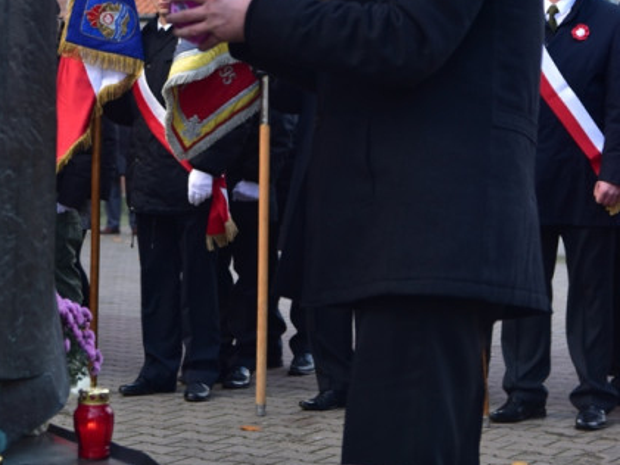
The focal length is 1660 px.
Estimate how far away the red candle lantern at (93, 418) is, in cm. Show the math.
Edge pixels: (93, 386), (93, 461)
Physical size ≈ 16.0 cm
Apparent size = 461 - 386 = 75 px
Depth = focal length * physical size / apparent size = 1660 * 16.0 / 75 = 354.1 cm
